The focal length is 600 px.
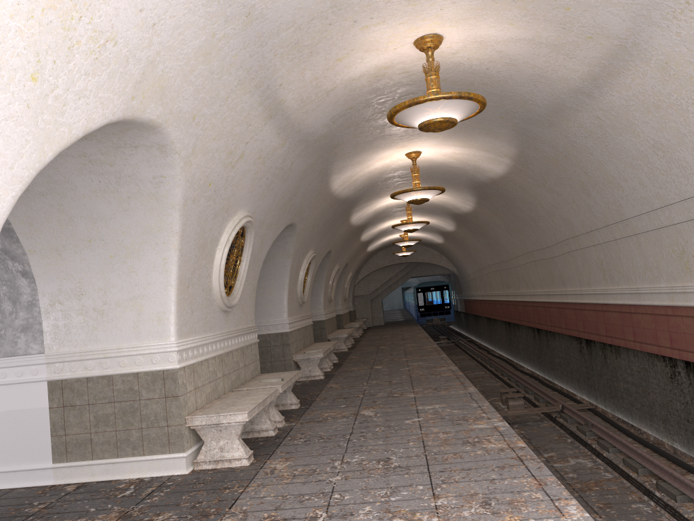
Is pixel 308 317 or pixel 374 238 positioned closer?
pixel 308 317

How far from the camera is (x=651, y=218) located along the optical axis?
25.0 ft

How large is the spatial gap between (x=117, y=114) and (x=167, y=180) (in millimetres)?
1343

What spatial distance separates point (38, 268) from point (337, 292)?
1812 cm

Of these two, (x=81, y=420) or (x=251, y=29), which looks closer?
(x=251, y=29)

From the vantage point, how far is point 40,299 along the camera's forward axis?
5773 millimetres

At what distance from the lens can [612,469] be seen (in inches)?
313

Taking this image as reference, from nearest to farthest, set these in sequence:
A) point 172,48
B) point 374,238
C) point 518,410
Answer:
point 172,48 < point 518,410 < point 374,238

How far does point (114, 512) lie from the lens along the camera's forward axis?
4.64 metres

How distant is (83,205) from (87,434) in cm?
217

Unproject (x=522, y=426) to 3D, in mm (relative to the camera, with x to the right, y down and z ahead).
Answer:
(3200, 3027, 10977)

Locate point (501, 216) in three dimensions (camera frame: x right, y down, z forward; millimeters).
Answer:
(3702, -1061, 14368)

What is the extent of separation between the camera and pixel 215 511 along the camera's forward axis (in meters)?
4.43

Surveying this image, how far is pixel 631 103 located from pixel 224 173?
4279mm

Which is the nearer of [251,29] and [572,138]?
[251,29]

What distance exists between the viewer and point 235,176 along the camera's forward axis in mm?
6412

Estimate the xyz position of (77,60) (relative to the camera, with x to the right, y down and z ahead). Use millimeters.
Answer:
(-1447, -1072, 3229)

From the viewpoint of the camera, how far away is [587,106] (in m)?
6.95

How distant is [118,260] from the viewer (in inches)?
222

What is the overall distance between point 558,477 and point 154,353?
5504 mm

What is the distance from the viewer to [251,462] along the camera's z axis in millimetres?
5750

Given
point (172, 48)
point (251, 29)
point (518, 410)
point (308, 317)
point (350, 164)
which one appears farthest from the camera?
point (308, 317)

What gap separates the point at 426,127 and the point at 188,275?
111 inches
